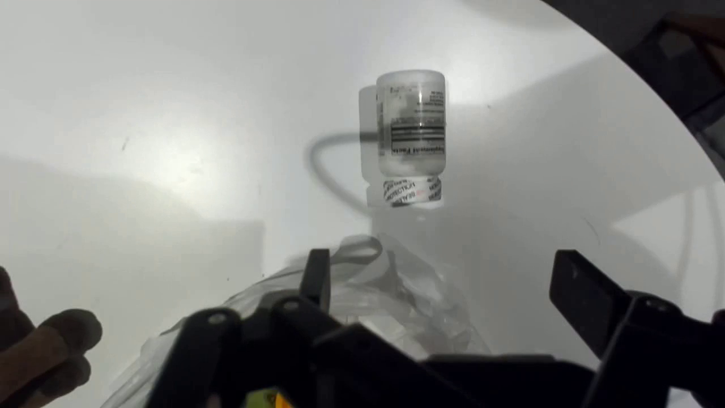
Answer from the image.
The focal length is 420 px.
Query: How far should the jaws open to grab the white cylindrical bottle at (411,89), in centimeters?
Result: 4.4
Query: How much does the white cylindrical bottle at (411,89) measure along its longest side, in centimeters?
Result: 8.6
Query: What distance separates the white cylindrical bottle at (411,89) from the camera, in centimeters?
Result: 26.3
